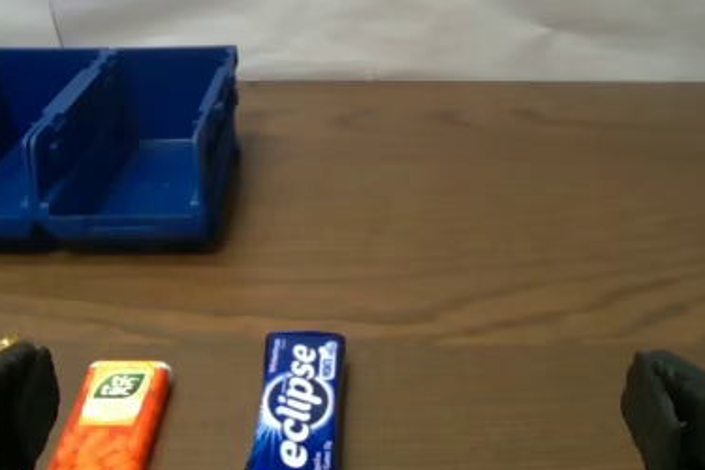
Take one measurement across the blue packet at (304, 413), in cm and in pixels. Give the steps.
Actual size ≈ 3.4 cm
Edges: (259, 412), (339, 415)
Apparent size = √((339 - 259)² + (415 - 412)²) = 80 px
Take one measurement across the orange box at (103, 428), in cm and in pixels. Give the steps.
Actual size ≈ 3.8 cm
Edges: (70, 419), (151, 443)
Apparent size = √((151 - 70)² + (443 - 419)²) = 84 px
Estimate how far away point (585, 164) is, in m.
0.480
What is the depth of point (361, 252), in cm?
38.9
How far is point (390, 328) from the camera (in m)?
0.333
